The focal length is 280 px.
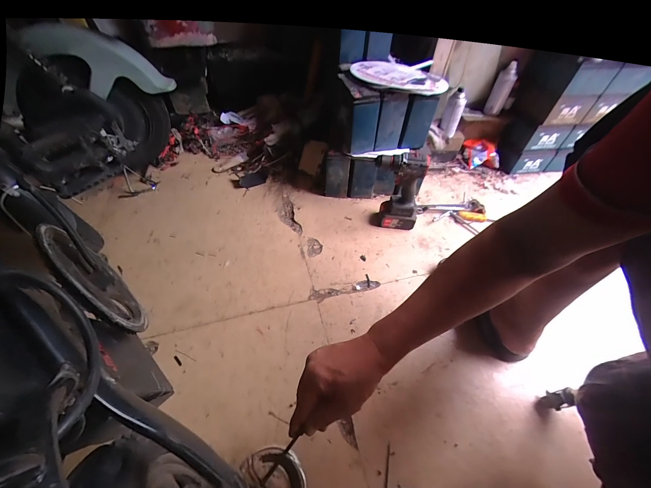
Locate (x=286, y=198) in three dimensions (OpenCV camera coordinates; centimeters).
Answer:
(-13.9, -16.3, 98.9)

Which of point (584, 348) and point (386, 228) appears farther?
point (386, 228)

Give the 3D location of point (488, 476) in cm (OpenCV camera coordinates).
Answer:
(29.8, 42.5, 50.4)

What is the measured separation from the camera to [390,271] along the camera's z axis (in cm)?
79.2

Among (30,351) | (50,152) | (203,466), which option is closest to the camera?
(30,351)

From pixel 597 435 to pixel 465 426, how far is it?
0.677ft

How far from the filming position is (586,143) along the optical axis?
0.412 m

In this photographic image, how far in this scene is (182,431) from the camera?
0.284m

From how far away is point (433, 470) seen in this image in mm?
511

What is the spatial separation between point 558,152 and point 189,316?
142.7 centimetres

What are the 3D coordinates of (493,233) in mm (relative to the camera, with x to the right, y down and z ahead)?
(221, -13, 366)

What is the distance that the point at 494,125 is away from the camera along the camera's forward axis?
1137 millimetres

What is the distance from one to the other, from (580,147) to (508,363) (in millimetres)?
478

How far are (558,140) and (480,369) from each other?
96.4 centimetres

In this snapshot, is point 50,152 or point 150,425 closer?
point 150,425

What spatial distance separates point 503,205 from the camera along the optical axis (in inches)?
39.81

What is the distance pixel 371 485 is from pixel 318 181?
86.1 cm

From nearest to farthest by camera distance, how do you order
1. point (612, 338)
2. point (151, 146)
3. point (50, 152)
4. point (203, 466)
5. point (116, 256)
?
point (203, 466)
point (50, 152)
point (612, 338)
point (116, 256)
point (151, 146)

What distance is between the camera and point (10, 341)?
0.224 meters

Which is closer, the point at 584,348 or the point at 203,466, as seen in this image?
the point at 203,466

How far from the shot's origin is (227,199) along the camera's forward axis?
3.199ft

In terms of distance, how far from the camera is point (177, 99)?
43.91 inches

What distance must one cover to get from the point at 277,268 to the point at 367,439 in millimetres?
450
